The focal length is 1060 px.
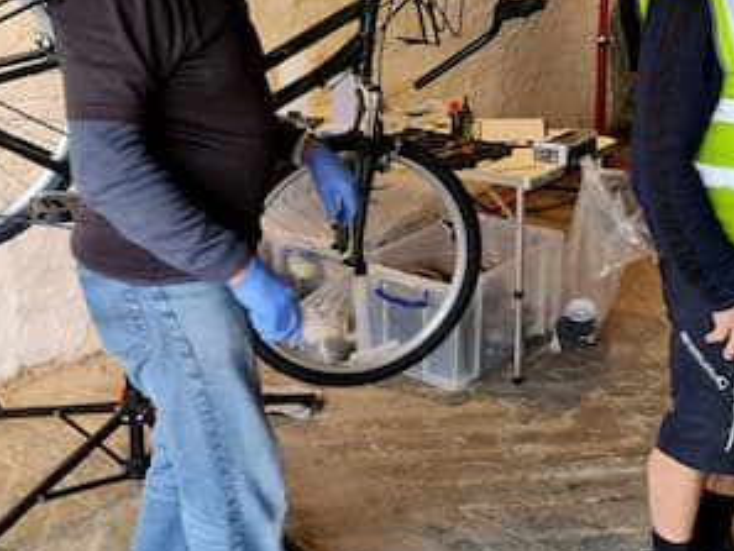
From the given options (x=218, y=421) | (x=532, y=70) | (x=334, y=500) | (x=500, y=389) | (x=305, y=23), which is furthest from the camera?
(x=532, y=70)

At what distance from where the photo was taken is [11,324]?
314 cm

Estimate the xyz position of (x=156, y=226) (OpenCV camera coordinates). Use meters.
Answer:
(-0.29, -0.07, 1.44)

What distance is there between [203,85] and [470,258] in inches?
60.6

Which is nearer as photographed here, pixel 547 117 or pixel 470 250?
pixel 470 250

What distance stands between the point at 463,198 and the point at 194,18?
154 cm

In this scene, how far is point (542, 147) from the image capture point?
10.1 feet

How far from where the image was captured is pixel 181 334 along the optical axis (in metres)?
1.60

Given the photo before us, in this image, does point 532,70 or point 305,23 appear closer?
point 305,23

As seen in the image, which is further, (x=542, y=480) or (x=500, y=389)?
(x=500, y=389)

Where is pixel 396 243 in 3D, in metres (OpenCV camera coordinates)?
(0.09, -0.10, 3.23)

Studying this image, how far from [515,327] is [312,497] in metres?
0.92

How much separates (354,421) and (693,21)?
1.72 meters

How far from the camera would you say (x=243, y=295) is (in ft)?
5.08

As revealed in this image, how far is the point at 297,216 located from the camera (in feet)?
10.7

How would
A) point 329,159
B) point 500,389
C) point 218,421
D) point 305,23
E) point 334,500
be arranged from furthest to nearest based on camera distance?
point 305,23
point 500,389
point 334,500
point 329,159
point 218,421

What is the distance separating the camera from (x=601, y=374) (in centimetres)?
325

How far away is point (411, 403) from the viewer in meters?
3.09

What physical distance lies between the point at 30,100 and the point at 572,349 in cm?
183

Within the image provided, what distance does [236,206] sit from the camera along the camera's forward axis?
160 cm

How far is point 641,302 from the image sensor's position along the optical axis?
3802 mm

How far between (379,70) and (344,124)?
3.10 ft

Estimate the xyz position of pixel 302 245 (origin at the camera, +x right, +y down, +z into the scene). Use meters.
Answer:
(-0.19, -0.09, 3.18)
